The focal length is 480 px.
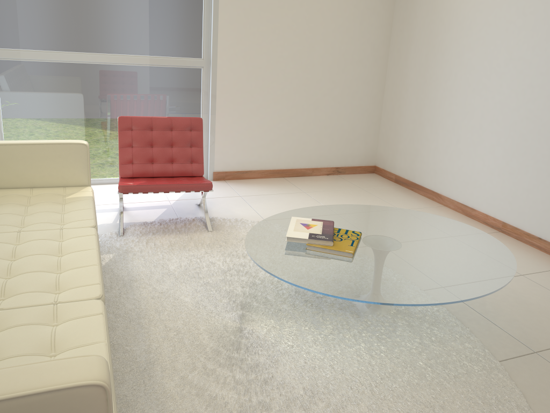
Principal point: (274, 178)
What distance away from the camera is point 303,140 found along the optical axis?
214 inches

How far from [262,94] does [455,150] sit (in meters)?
2.05

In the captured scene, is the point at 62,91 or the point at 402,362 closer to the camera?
the point at 402,362

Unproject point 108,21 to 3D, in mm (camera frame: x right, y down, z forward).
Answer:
(-1549, -1458, 4416)

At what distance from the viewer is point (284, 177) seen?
5.45 meters

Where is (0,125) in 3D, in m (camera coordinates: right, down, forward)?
(-2.49, -0.48, 4.31)

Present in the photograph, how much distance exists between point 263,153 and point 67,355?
3.89m

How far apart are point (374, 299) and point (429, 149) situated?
3237mm

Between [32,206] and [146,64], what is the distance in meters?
2.23

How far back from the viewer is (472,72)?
14.4 feet

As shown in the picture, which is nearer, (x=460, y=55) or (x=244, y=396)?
(x=244, y=396)

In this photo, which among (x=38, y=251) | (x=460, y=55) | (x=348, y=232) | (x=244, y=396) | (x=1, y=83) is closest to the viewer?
(x=244, y=396)

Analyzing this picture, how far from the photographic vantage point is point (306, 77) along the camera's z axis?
5239mm

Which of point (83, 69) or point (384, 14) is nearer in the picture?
point (83, 69)

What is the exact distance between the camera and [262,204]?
450 centimetres

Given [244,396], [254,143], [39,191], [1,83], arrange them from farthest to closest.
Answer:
[254,143], [1,83], [39,191], [244,396]

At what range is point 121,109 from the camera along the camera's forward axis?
4674 mm

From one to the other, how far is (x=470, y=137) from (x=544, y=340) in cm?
228

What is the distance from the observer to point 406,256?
2.54 m

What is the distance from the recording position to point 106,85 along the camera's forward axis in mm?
4561

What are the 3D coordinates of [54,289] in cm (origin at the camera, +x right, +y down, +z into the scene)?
(-90, 45, 195)

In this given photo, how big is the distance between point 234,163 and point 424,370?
3339 millimetres

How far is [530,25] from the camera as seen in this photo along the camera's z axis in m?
3.80
